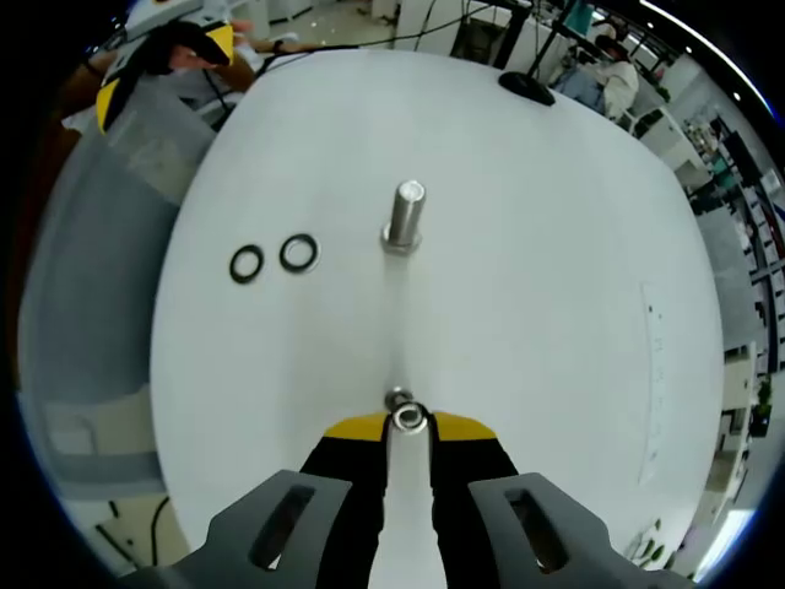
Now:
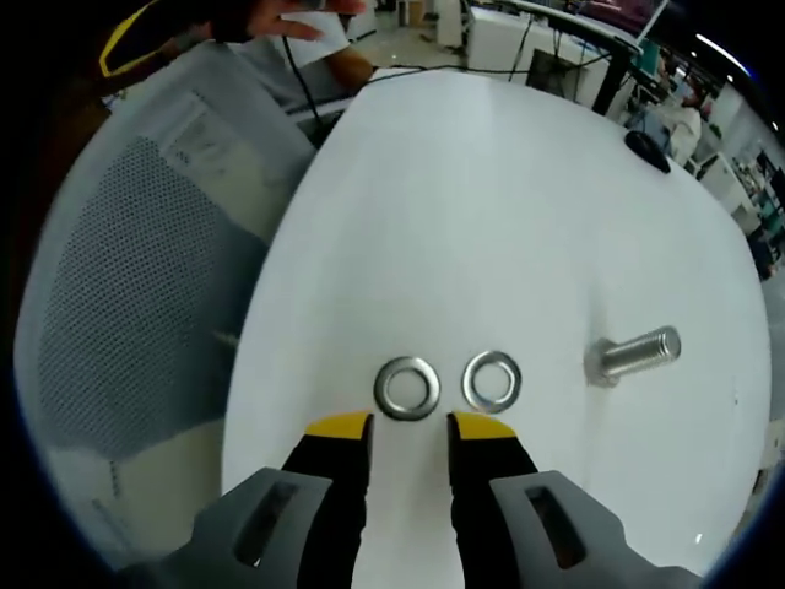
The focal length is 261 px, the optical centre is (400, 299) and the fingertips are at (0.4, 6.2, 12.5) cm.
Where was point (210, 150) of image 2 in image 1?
[146, 148]
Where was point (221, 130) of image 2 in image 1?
[153, 131]
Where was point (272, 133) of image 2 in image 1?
[185, 127]
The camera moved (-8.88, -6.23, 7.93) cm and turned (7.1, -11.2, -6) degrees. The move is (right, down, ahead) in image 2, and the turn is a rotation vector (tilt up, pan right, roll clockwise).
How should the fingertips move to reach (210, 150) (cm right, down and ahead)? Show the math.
Same point in image 1: (146, 148)
Lens distortion: too large to triangulate
Depth ≈ 13.6 cm
Right of the camera ≈ -14.7 cm
Down from the camera ≈ -11.5 cm
Offset = (right, down, depth) - fingertips = (-14.7, -11.5, 13.6) - (0.4, 6.2, 12.5) = (-15.1, -17.7, 1.1) cm
Between the fingers? no
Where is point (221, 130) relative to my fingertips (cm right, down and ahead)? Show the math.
Same point in image 1: (153, 131)
Lens distortion: too large to triangulate
Depth ≈ 13.8 cm
Right of the camera ≈ -14.4 cm
Down from the camera ≈ -13.5 cm
Offset = (right, down, depth) - fingertips = (-14.4, -13.5, 13.8) - (0.4, 6.2, 12.5) = (-14.8, -19.7, 1.3) cm
Between the fingers? no
